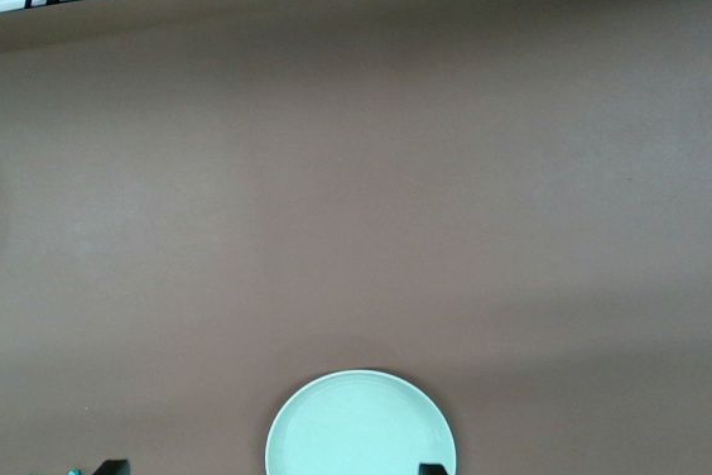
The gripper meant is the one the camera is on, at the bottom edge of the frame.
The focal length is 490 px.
jaw tip to the plate seen at column 349, row 442 distance ... 38.0 centimetres
